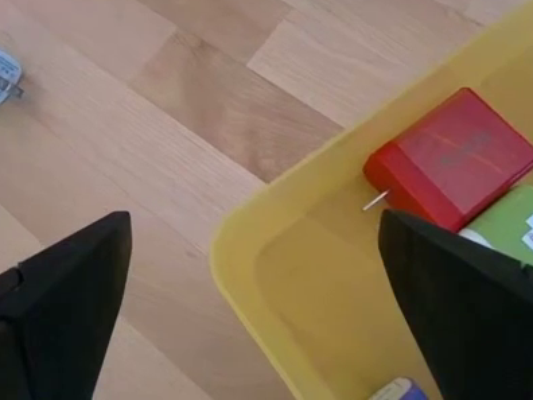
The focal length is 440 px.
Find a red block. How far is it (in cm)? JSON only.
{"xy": [456, 159], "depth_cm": 18.3}
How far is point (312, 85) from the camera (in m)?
0.234
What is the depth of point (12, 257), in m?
0.222
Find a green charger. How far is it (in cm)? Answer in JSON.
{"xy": [522, 226], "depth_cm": 16.8}
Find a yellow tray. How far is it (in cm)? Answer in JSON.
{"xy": [298, 270], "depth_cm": 20.4}
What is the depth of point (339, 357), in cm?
19.0
